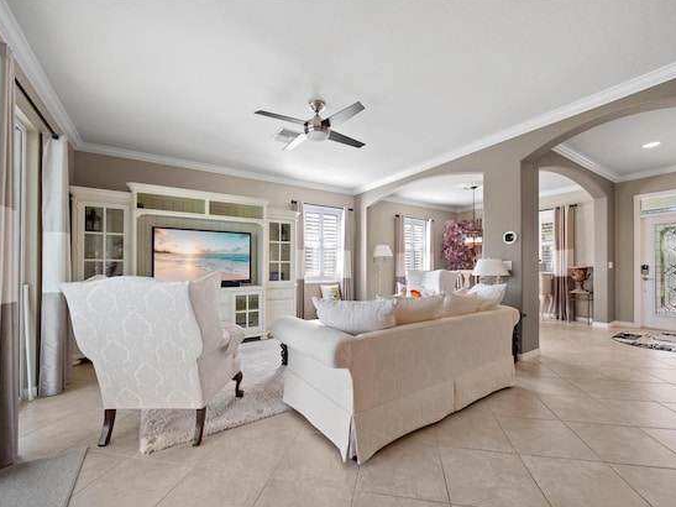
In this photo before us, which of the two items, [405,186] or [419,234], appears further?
[419,234]

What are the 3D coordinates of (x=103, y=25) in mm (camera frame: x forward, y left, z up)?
(2037, 1509, 1467)

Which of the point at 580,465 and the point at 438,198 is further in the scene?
the point at 438,198

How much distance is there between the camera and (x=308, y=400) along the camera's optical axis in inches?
82.0

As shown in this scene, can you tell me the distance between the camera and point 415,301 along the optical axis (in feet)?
6.99

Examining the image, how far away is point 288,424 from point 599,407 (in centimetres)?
236

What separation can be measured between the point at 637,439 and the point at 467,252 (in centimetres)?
543

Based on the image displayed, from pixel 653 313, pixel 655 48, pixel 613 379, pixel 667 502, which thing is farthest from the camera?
pixel 653 313

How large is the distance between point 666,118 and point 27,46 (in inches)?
229

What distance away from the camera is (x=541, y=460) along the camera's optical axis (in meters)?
1.68

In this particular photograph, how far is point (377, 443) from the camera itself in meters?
1.75

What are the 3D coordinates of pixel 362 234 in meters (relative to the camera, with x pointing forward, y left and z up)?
(6.11, -0.50, 0.38)

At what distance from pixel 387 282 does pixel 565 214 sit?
3759 mm

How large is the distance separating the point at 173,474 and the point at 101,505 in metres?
0.30

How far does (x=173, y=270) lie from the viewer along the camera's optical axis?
13.8 feet

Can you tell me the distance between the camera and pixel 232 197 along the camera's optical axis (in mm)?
4477

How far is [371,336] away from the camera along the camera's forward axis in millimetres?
1791

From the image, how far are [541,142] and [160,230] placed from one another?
467 cm

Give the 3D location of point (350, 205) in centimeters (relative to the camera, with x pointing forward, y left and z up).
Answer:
(626, -26, 96)

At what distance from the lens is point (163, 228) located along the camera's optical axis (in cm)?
419

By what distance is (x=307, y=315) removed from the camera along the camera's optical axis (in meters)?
5.69

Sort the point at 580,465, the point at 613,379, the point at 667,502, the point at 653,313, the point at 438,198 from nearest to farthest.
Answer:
1. the point at 667,502
2. the point at 580,465
3. the point at 613,379
4. the point at 653,313
5. the point at 438,198
